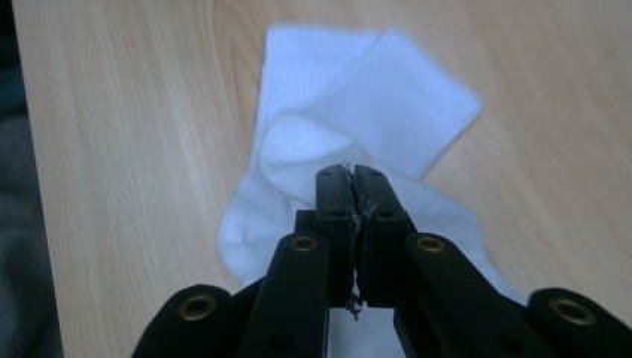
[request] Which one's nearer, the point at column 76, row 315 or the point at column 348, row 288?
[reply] point at column 348, row 288
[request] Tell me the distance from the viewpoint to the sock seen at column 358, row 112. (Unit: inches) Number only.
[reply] 7.5
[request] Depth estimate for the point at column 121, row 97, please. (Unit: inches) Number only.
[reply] 7.5
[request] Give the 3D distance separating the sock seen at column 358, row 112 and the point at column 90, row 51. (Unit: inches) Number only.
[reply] 6.7
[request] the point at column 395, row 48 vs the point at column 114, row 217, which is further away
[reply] point at column 395, row 48
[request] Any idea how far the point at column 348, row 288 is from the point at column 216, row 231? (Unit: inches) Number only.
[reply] 4.3
